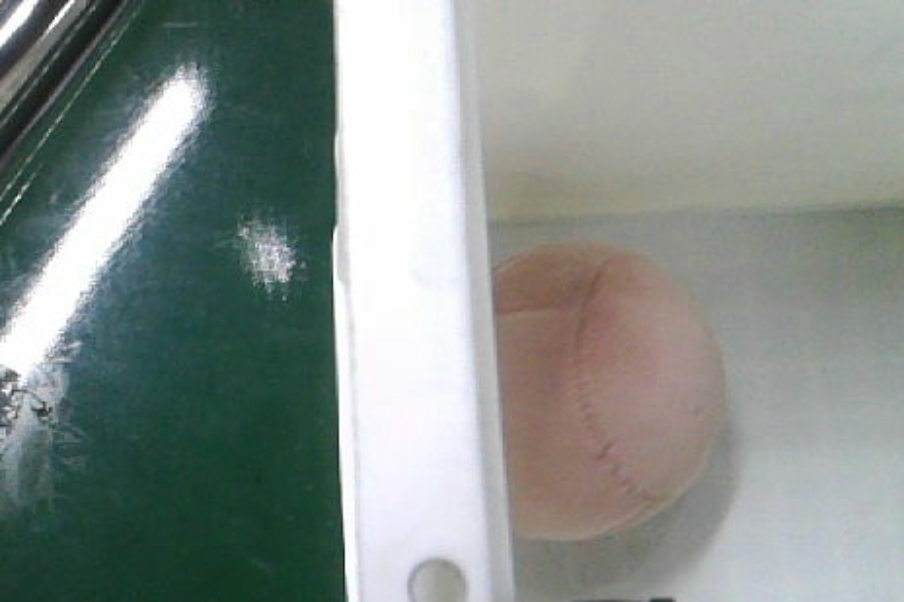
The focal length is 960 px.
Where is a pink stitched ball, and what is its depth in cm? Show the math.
Location: (608, 400)
Edge pixels: (601, 246), (625, 527)
Size in the image = sqrt((625 - 601)^2 + (527 - 246)^2) = 282 px
Real size ≈ 8.3 cm
Distance = focal length * real size / size in the image = 960 * 8.3 / 282 = 28.3 cm
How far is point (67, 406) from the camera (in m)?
0.37
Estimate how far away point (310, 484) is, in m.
0.35
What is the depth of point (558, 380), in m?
0.27
